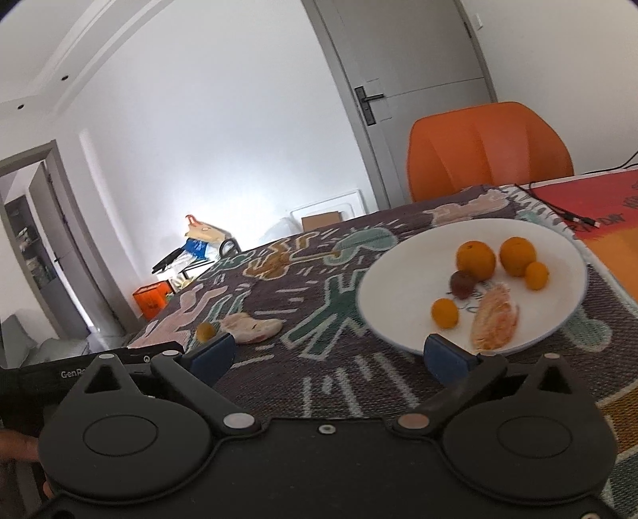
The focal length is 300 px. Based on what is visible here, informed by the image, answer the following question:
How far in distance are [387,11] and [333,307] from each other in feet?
5.771

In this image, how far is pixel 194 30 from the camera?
1.391 meters

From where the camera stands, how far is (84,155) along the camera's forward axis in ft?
6.378

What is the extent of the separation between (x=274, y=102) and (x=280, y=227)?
0.780 meters

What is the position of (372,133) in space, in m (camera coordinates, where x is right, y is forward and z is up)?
(0.259, 1.580, 0.743)

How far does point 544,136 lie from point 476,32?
1.138 m

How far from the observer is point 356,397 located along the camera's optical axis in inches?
8.08

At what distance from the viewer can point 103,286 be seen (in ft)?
7.415

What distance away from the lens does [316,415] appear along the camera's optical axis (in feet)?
0.663

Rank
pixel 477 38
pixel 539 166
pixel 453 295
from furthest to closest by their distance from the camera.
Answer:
1. pixel 477 38
2. pixel 539 166
3. pixel 453 295

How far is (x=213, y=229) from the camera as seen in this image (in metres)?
1.959

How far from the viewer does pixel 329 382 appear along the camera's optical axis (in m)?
0.229

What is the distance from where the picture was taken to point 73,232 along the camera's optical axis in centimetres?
201.5

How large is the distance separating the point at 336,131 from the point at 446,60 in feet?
2.599

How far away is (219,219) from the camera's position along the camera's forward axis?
2013mm

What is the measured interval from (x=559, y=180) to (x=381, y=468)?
620mm

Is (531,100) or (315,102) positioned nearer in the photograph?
(531,100)

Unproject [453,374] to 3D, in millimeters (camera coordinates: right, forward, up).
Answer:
(46, 95, -40)

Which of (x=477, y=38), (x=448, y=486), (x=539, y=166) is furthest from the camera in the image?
(x=477, y=38)

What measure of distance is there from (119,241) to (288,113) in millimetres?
1981

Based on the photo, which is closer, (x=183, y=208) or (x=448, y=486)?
(x=448, y=486)

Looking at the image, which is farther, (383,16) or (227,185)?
(227,185)

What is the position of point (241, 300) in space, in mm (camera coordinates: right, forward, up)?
(-123, 416, -53)
